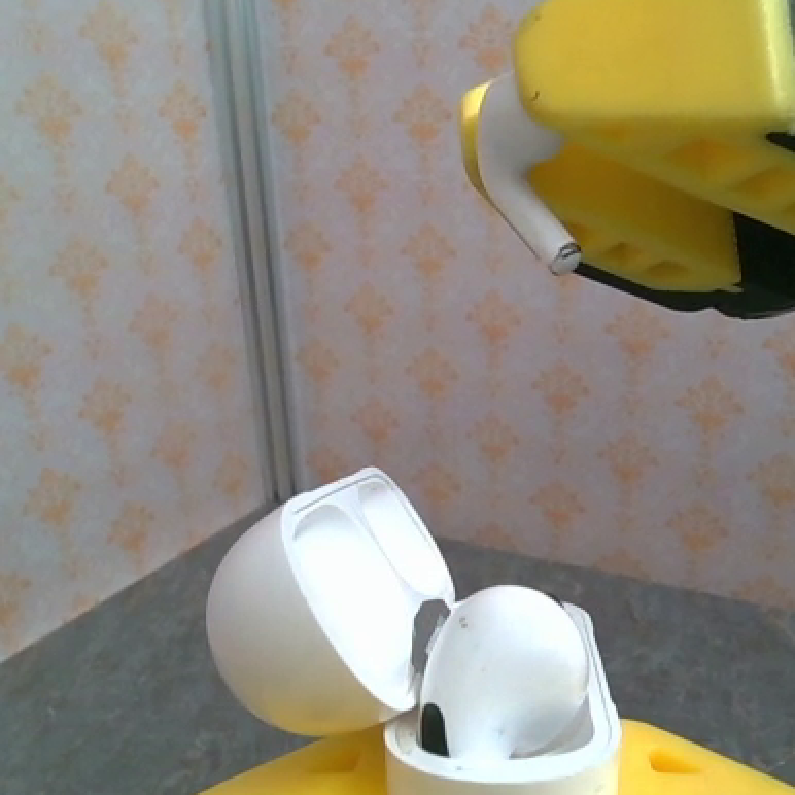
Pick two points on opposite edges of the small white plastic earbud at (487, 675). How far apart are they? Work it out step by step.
Actual span ~ 1.4 cm
Opposite edges: (425, 675), (590, 675)
Apparent span = 590 - 425 = 165 px
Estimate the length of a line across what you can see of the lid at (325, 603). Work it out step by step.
Actual span ~ 2.0 cm
Opposite edges: (279, 510), (384, 720)
Apparent span = sqrt((384 - 279)**2 + (720 - 510)**2) = 235 px
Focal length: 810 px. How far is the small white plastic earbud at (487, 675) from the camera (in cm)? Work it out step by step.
Depth = focal length * actual span / apparent span = 810 * 1.4 / 165 = 6.9 cm
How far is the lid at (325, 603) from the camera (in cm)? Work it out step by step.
Depth = focal length * actual span / apparent span = 810 * 2.0 / 235 = 6.9 cm
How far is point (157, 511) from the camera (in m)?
0.81
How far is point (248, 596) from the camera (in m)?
0.07
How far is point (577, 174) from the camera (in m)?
0.15
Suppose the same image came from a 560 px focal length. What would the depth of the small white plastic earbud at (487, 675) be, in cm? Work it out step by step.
Depth = focal length * actual span / apparent span = 560 * 1.4 / 165 = 4.8 cm
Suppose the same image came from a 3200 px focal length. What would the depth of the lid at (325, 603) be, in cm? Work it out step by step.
Depth = focal length * actual span / apparent span = 3200 * 2.0 / 235 = 27.2 cm
